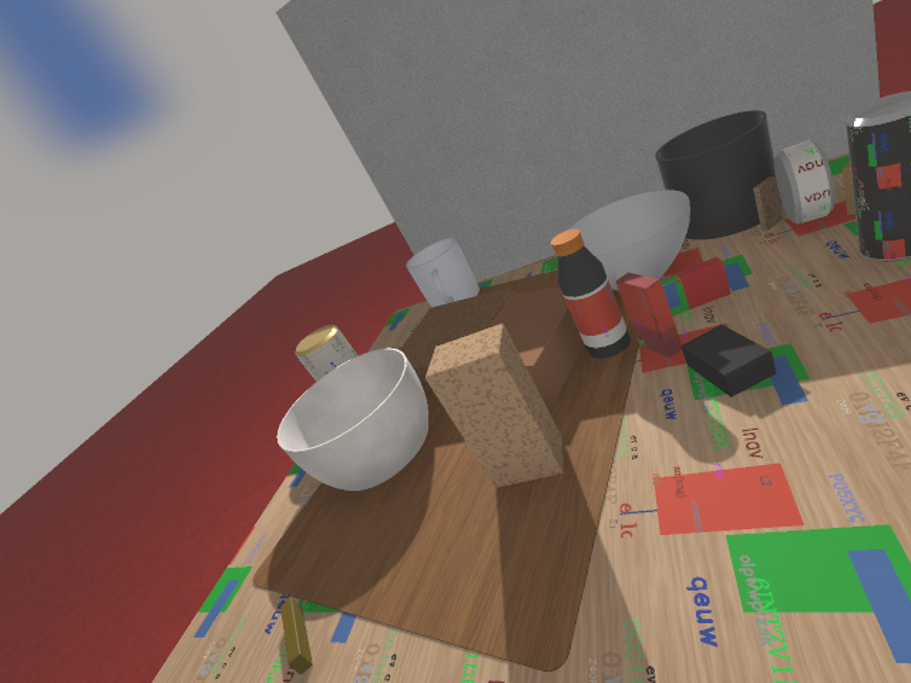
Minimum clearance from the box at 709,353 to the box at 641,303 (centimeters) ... 2.1
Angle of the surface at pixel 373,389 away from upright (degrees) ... 13
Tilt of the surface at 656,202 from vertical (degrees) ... 15
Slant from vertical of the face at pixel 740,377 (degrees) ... 1
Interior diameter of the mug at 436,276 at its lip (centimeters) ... 8.6
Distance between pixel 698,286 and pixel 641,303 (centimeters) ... 9.3
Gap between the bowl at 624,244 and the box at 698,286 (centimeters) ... 3.1
